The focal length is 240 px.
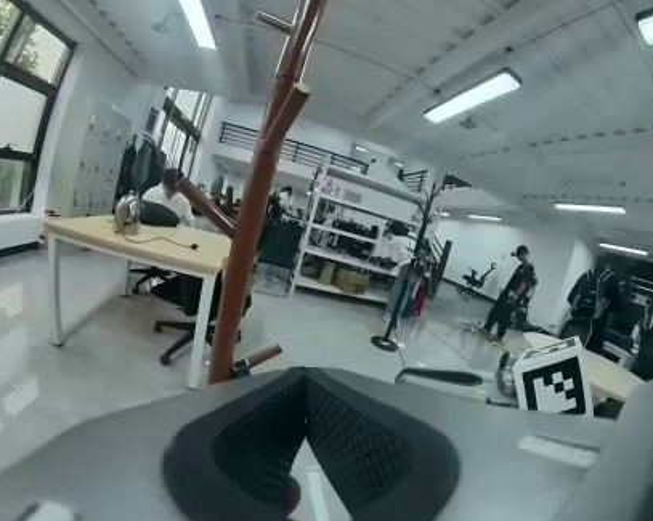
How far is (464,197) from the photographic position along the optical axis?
5581 mm

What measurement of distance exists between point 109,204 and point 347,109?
3.739 meters

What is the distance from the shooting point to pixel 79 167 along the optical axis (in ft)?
5.759

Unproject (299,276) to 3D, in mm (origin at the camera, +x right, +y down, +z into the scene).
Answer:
(-402, 239, 3569)

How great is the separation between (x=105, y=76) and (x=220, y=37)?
67.33 inches

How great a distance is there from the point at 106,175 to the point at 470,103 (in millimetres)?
4165

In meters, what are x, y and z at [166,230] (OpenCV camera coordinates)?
(-1.100, -0.206, 1.453)

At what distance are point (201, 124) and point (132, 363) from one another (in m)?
6.044

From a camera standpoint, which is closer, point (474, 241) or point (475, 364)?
point (475, 364)

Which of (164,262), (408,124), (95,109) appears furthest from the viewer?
(408,124)

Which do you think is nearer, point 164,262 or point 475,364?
point 164,262

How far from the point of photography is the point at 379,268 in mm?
3658

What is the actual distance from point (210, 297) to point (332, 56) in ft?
8.791

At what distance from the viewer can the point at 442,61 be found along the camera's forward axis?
176.0 cm

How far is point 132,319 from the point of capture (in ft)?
4.826

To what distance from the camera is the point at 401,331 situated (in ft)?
9.898

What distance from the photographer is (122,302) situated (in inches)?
63.35

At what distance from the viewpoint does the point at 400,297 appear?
95.40 inches

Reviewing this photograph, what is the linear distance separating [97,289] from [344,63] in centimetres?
336.7

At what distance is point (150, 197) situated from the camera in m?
1.766

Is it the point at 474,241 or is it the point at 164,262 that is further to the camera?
the point at 474,241

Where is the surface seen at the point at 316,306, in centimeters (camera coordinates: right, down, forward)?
(-11.7, 59.0, 304.4)

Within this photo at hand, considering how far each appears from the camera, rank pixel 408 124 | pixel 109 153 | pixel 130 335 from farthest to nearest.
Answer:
pixel 408 124, pixel 109 153, pixel 130 335
